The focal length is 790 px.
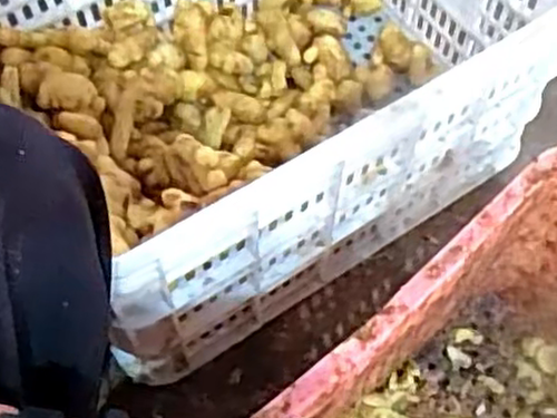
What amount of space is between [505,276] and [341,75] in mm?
304

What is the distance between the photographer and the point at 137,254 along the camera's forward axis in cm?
54.5

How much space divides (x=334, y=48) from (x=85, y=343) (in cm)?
58.5

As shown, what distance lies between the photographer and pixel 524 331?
793 mm

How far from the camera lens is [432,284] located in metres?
0.548

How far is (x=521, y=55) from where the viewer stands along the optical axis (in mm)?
670

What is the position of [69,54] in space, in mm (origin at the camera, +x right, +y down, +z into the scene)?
(-196, -146, 736)

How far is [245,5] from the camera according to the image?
0.940 meters

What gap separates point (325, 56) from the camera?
0.921 m

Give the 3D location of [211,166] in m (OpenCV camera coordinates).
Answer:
(-0.058, -0.036, 0.669)

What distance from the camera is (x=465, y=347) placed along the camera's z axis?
78.5cm

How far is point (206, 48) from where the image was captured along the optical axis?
847 millimetres

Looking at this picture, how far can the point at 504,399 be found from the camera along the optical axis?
2.514 feet

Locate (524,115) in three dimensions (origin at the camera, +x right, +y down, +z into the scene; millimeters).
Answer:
(246, -94, 790)
